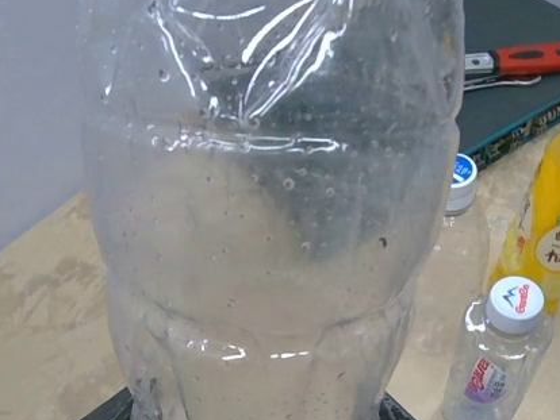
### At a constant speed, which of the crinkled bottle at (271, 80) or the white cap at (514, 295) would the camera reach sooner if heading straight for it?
the crinkled bottle

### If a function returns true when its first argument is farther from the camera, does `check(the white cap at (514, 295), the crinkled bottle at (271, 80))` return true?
yes

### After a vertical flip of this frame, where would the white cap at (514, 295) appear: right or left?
right

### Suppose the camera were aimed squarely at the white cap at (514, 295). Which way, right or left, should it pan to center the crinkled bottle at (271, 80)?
left

